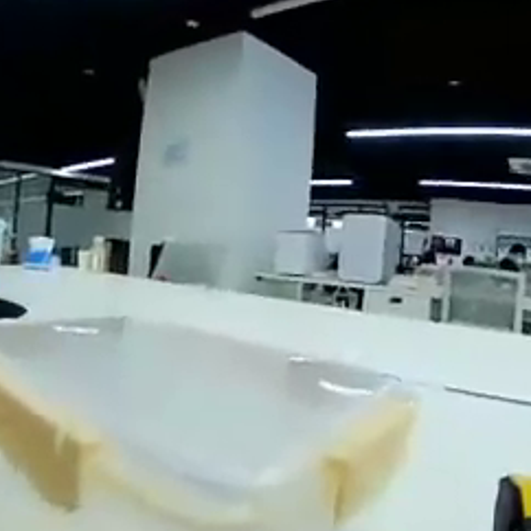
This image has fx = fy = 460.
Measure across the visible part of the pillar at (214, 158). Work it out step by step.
Actual size ≈ 142.9 cm
Edge pixels: (138, 151), (311, 168)
Size in pixels = √((311 − 138)² + (168 − 151)²) = 174 px
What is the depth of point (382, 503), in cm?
21.6
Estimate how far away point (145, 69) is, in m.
3.985
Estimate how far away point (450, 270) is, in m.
2.148
